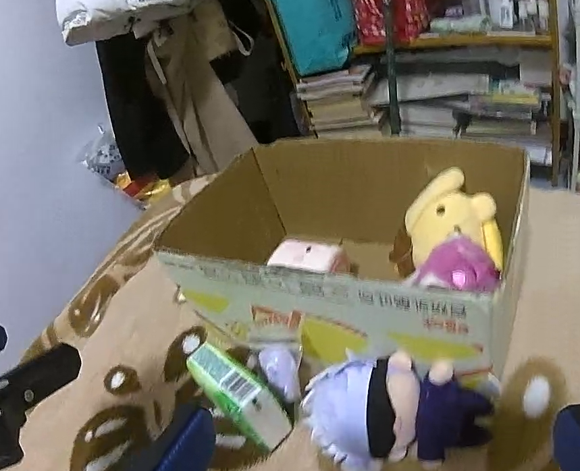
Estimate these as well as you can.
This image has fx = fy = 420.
Can you tell how far point 348,93 is from the camera? No need to be exact. Tell me briefly. Answer: 105cm, roughly.
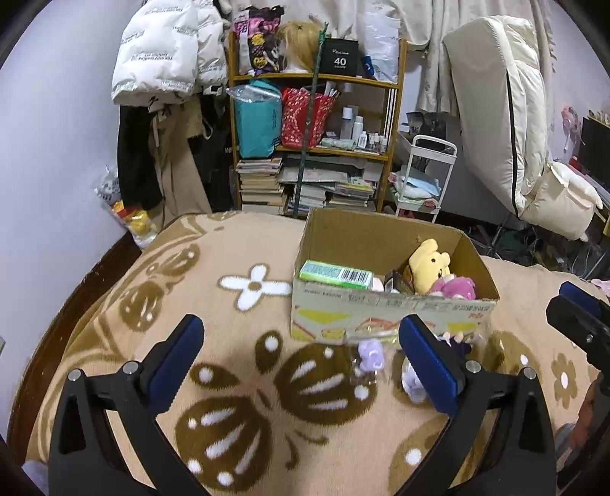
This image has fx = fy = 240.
Can you tell how far point 393,167 is from the camera? No need to be exact. Tell me briefly. Answer: 101cm, roughly.
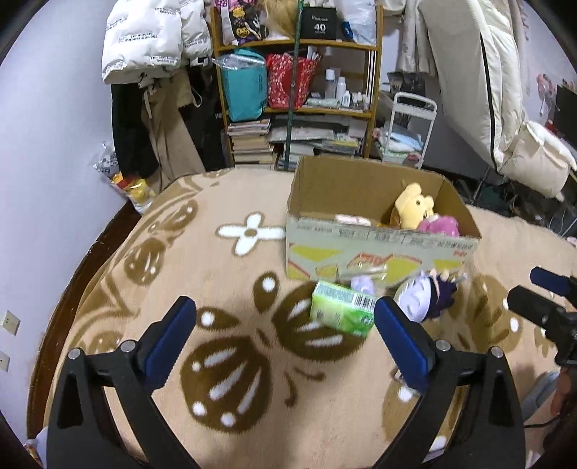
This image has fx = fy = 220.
Can you tell how far point 362,284 is from the camera? No need to be exact. Tell me briefly. Answer: 25cm, roughly.
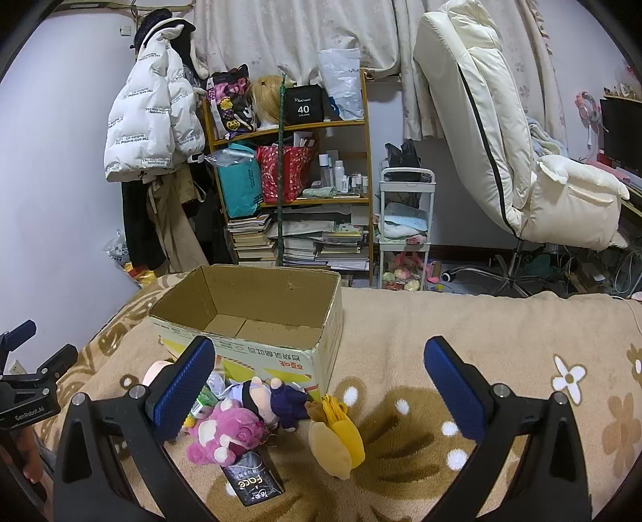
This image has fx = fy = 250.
Can you tell how far point 381,389 is from the camera? No need to be exact. Tell me briefly. Answer: 30cm, roughly.
